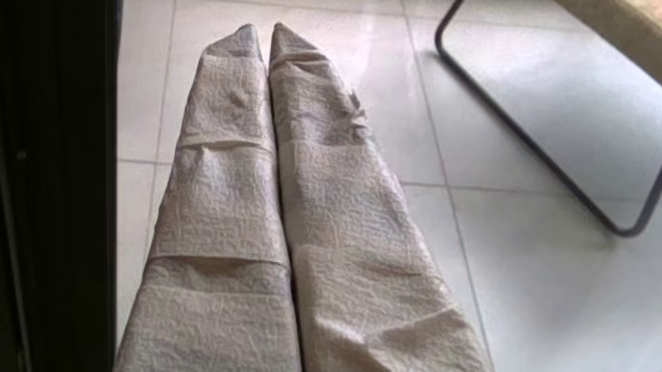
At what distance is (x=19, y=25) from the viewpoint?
53.8cm

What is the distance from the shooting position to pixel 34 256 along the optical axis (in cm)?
72.8

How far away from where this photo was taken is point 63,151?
0.634 m

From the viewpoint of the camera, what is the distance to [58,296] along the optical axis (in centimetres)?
77.3

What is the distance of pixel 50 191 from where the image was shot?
26.32 inches

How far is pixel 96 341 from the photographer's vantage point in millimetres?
841

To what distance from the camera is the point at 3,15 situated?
529 millimetres

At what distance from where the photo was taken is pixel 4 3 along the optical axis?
522mm

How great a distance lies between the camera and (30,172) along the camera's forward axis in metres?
0.647
